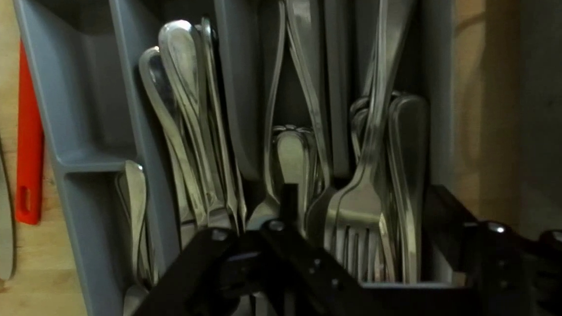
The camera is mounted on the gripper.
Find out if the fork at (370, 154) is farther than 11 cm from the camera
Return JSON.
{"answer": true}
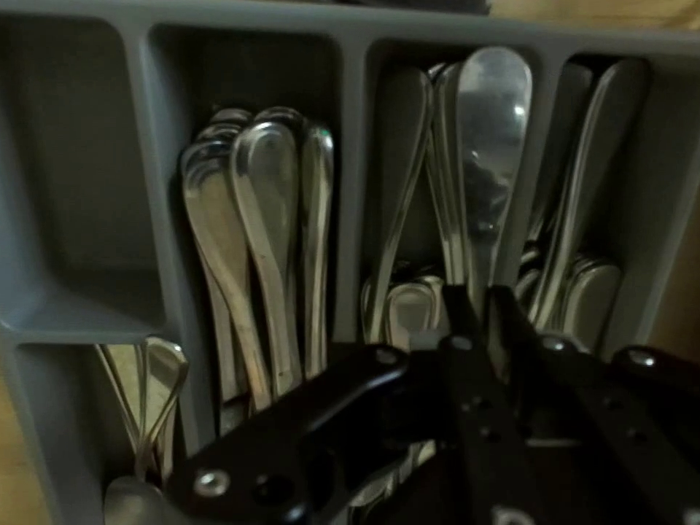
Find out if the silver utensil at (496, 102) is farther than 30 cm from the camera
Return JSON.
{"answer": false}
